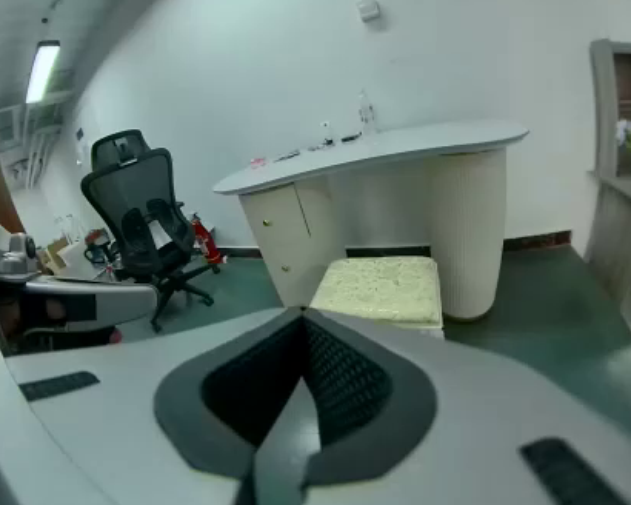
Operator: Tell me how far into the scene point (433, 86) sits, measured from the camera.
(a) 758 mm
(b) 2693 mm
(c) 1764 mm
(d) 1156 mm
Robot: (a) 758 mm
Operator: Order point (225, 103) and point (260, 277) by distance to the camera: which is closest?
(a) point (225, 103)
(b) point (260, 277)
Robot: (a) point (225, 103)
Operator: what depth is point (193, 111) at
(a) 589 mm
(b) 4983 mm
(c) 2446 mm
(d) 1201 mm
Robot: (d) 1201 mm
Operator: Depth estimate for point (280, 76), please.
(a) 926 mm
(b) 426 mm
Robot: (a) 926 mm
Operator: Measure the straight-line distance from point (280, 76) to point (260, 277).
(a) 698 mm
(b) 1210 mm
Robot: (b) 1210 mm
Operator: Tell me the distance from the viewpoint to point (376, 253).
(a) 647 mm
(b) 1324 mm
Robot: (b) 1324 mm
